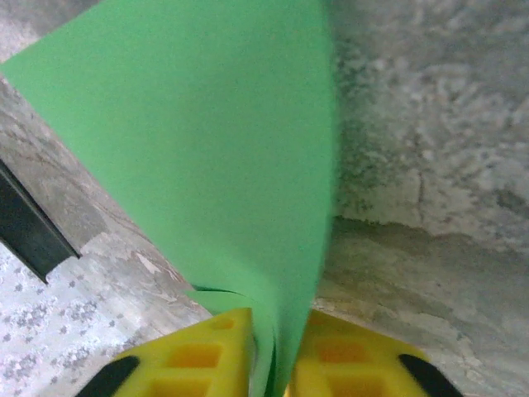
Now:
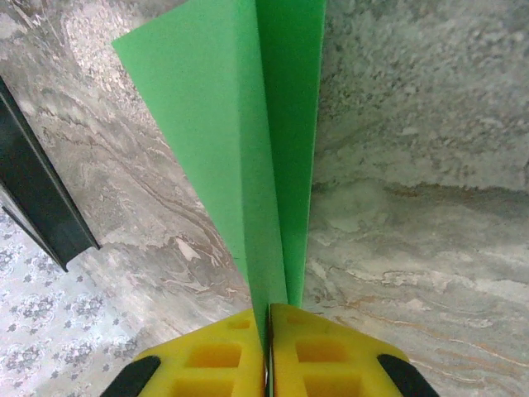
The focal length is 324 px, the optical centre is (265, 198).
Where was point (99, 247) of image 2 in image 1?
[79, 256]
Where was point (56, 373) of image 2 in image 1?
[55, 378]
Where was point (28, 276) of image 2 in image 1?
[19, 285]
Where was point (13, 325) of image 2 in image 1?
[8, 335]
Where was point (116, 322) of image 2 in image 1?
[112, 325]
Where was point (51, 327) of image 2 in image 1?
[47, 334]
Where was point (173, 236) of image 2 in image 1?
[133, 251]
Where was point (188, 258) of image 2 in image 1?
[152, 271]
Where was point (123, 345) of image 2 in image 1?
[121, 346]
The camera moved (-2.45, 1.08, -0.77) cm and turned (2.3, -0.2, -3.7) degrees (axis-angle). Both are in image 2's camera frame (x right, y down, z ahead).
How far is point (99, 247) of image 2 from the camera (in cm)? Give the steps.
Same point in image 1: (79, 256)
Lens distortion: small
Corrected for the turn = (79, 256) rotated by (-2.3, 0.2, 3.7) degrees = (75, 257)
Parallax in x = 75 - 99 = -24 px
Pixels from centre = 75 - 265 = -190 px
Depth = (focal length * move right - pixels from centre * move ahead) / parallax = (324 * (-2.45) - (-190) * (-0.77)) / (-24) = (-793.8 - 146.3) / (-24) = -940.1 / (-24) = 39.2 cm
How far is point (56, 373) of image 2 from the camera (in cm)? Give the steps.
Same point in image 1: (55, 378)
Lens distortion: small
Corrected for the turn = (55, 378) rotated by (-2.3, 0.2, 3.7) degrees = (40, 381)
Parallax in x = 40 - 56 = -16 px
Pixels from centre = 40 - 265 = -225 px
Depth = (focal length * move right - pixels from centre * move ahead) / parallax = (324 * (-2.45) - (-225) * (-0.77)) / (-16) = (-793.8 - 173.25) / (-16) = -967.05 / (-16) = 60.4 cm
